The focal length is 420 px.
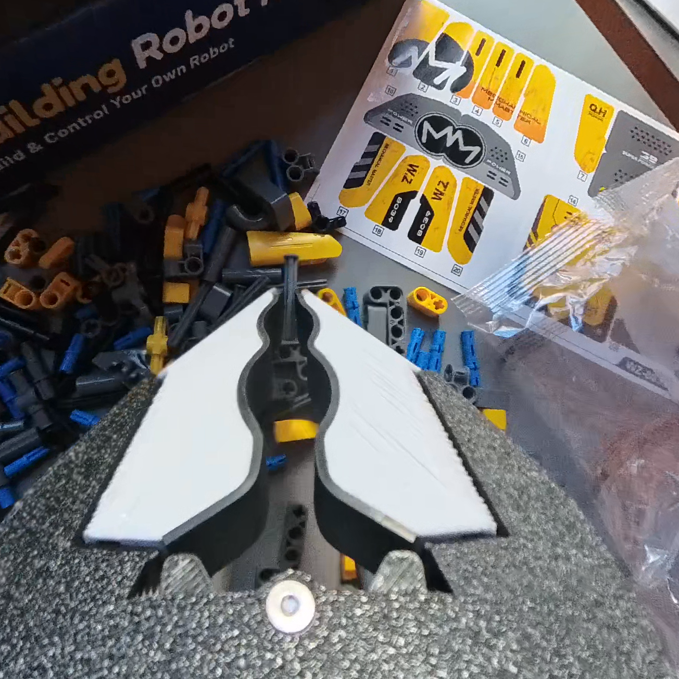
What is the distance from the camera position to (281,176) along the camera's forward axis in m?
0.176

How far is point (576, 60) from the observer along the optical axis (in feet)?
0.733

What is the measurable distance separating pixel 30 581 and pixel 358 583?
137mm

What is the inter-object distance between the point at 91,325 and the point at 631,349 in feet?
0.772

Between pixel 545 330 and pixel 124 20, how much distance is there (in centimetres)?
19.8

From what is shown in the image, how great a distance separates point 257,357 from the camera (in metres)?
0.101

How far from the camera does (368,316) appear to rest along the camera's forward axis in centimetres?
17.6

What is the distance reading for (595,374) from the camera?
0.202 metres

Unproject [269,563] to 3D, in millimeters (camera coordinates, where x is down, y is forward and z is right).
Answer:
(87, 160, -28)

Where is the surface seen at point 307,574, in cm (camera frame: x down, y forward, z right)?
(9.1, 16.3, -1.4)

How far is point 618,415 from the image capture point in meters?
0.201

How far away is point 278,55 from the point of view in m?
0.188

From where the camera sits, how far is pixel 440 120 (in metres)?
0.202

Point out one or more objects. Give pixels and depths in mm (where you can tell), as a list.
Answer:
- dark blue kit box (119, 71): 136 mm
- thin black axle (290, 271): 150 mm
- crumpled clear plastic bag (633, 352)
- sticker sheet (471, 162): 203 mm

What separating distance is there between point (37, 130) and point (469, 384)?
0.622 feet
